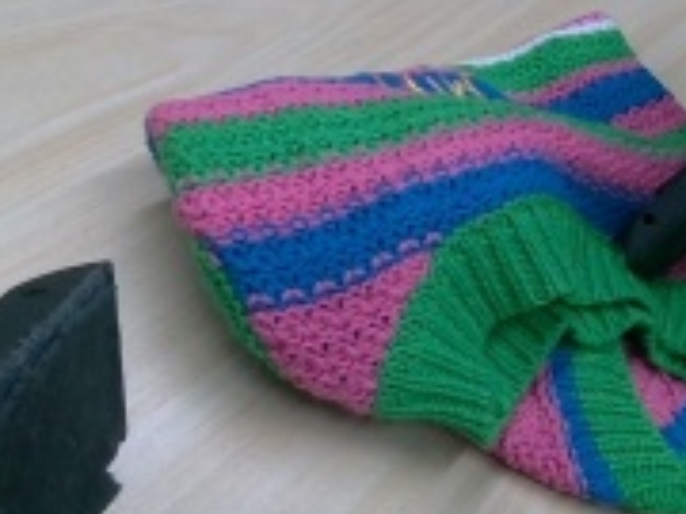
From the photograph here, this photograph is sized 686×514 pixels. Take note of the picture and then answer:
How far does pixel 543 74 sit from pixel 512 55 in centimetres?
1.1

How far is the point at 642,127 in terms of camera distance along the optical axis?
243mm

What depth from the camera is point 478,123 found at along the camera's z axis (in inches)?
7.90

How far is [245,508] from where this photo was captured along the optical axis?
6.15 inches

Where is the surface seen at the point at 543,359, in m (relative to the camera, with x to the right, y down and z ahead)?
(0.045, 0.023, 0.183)

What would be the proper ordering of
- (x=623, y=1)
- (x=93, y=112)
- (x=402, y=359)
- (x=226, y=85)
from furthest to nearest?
1. (x=623, y=1)
2. (x=226, y=85)
3. (x=93, y=112)
4. (x=402, y=359)

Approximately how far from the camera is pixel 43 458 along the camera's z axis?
80mm

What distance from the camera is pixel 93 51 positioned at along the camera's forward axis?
239 millimetres

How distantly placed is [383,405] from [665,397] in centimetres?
7.2

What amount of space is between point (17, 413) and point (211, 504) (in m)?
0.09

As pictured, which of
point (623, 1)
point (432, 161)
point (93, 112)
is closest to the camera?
point (432, 161)

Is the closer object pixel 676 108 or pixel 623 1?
pixel 676 108

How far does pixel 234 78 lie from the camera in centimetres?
24.6

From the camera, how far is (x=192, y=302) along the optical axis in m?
0.19

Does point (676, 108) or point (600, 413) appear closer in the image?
point (600, 413)

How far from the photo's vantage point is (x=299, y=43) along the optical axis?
0.27m

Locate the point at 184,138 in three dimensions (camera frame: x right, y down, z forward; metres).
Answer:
(-0.034, -0.026, 0.182)

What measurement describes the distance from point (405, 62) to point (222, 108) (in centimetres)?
10.1

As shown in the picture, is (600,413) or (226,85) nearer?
(600,413)

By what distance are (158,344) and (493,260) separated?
0.243 feet

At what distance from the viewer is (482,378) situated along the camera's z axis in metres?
0.17

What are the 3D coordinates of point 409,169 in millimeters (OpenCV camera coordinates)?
(15, -20, 188)

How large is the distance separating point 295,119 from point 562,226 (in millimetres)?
66
